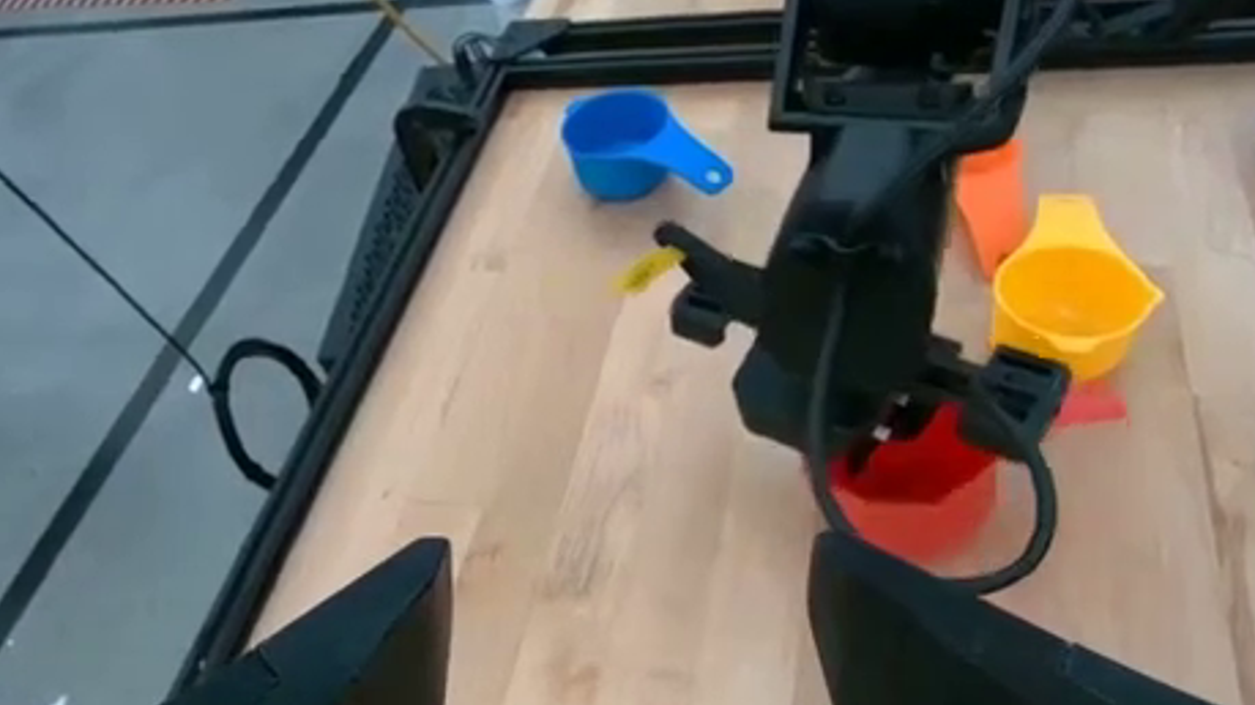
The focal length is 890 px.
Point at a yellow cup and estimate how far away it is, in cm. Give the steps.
Location: (1078, 299)
Opposite edges: (1014, 254), (1138, 329)
Size in the image = sqrt((1138 - 1014)^2 + (329 - 254)^2) = 145 px
Physical size ≈ 7.4 cm
Distance = focal length * physical size / size in the image = 890 * 7.4 / 145 = 45.4 cm
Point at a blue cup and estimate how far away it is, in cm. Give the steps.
Location: (627, 140)
Opposite edges: (641, 91), (650, 192)
Size in the image = sqrt((650 - 641)^2 + (192 - 91)^2) = 101 px
Physical size ≈ 7.5 cm
Distance = focal length * physical size / size in the image = 890 * 7.5 / 101 = 66.1 cm
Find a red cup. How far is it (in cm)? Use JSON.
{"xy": [920, 495], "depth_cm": 42.3}
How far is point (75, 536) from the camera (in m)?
1.835
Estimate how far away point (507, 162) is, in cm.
73.3
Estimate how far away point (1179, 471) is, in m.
0.447
